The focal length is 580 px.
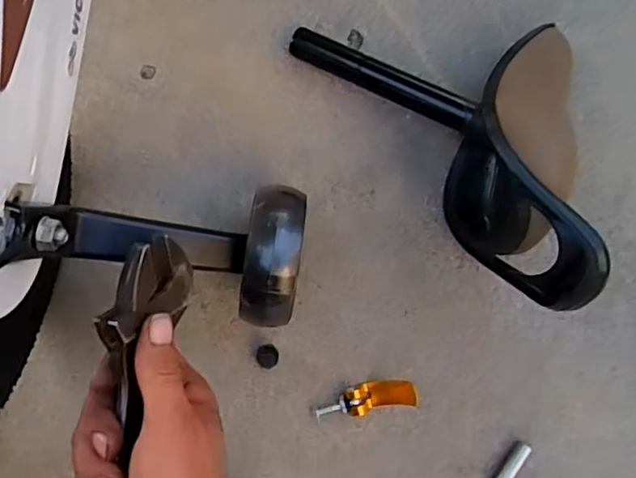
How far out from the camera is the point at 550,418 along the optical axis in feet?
1.604

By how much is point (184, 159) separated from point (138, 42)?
104mm

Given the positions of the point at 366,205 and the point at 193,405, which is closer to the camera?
the point at 193,405

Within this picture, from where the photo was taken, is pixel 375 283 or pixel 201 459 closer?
pixel 201 459

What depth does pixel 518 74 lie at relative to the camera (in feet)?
1.325

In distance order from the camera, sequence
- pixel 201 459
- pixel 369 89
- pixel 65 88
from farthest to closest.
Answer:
pixel 369 89
pixel 65 88
pixel 201 459

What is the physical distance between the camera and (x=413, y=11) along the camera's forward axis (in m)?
0.492

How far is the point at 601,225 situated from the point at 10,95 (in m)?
0.437

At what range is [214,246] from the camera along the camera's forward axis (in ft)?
1.322

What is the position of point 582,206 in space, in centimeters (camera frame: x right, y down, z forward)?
(22.1, -2.7, 48.9)

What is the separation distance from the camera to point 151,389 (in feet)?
0.953

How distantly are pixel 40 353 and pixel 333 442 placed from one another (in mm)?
258

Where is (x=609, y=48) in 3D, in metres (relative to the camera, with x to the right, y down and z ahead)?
(0.247, -0.161, 0.495)

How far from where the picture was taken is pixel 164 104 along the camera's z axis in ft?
1.590

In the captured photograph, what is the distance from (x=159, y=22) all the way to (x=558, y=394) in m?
0.455

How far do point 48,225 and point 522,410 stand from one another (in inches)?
15.38

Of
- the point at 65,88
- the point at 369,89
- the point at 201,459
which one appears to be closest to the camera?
the point at 201,459

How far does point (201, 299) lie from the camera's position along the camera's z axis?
1.580 feet

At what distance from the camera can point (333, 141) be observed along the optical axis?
487mm

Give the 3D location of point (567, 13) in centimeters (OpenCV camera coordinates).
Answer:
(21.0, -19.0, 49.2)

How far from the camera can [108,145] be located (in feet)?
1.581

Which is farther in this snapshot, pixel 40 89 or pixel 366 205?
pixel 366 205

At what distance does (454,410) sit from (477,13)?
334 millimetres
